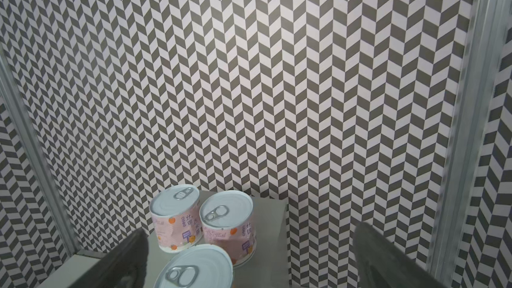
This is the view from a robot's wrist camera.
Measured from the fingertips, the pink-labelled can at [226, 212] is 18.9 centimetres away.
